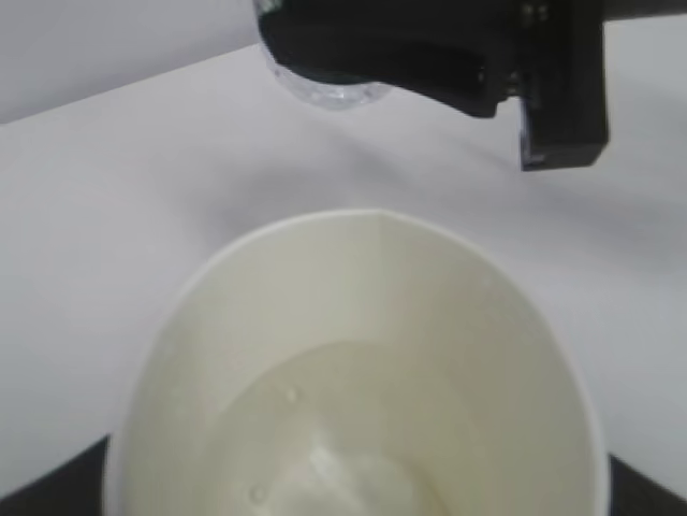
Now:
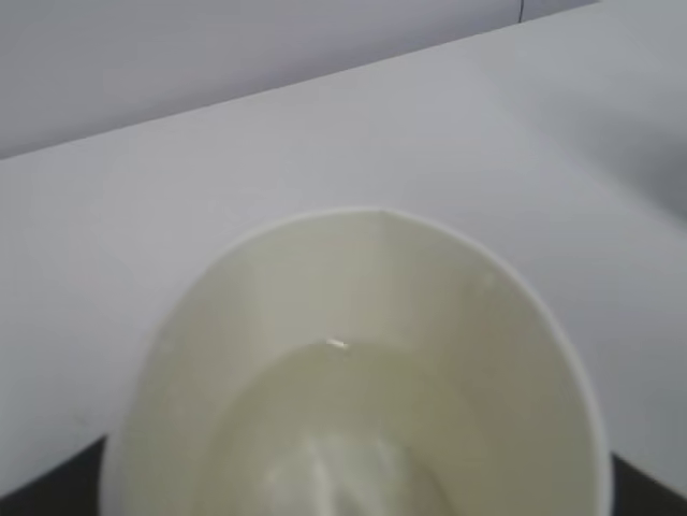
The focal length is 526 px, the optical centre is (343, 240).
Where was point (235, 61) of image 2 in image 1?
[47, 77]
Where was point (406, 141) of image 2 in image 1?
[199, 136]
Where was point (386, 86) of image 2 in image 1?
[191, 89]
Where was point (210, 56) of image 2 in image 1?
[22, 74]
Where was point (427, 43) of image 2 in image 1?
[236, 48]
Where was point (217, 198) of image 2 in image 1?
[26, 197]
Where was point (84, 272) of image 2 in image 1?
out of view
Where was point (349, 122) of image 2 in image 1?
[153, 122]
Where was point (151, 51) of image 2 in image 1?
out of view
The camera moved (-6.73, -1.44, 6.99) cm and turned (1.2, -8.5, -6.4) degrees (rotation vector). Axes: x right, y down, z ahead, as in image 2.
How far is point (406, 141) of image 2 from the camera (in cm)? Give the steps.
Same point in image 1: (199, 136)
Lens distortion: small
Corrected for the turn = (199, 136) rotated by (-1.2, 8.5, 6.4) degrees = (292, 139)
Parallax in x = 292 - 406 = -114 px
Pixels from centre = 292 - 343 = -51 px
Depth = (focal length × move right - pixels from centre × move ahead) / parallax = (526 × (-6.73) - (-51) × 6.99) / (-114) = (-3539.98 - (-356.49)) / (-114) = -3183.49 / (-114) = 27.9 cm
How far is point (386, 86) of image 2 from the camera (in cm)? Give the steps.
Same point in image 1: (191, 89)
Lens distortion: small
Corrected for the turn = (191, 89) rotated by (-1.2, 8.5, 6.4) degrees = (289, 94)
Parallax in x = 289 - 386 = -97 px
Pixels from centre = 289 - 343 = -54 px
Depth = (focal length × move right - pixels from centre × move ahead) / parallax = (526 × (-6.73) - (-54) × 6.99) / (-97) = (-3539.98 - (-377.46)) / (-97) = -3162.52 / (-97) = 32.6 cm
